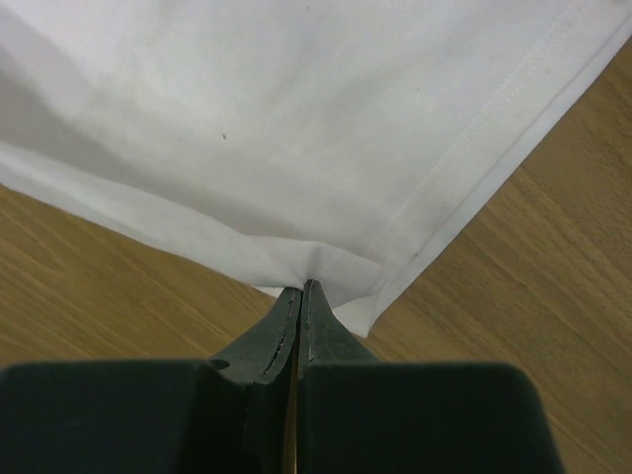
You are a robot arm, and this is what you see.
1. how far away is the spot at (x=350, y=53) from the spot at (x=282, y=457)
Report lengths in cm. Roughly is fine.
15
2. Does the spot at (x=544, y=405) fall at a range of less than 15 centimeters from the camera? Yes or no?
no
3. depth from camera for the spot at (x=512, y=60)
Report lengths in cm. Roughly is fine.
15
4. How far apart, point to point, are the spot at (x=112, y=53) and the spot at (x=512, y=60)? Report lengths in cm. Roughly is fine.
17
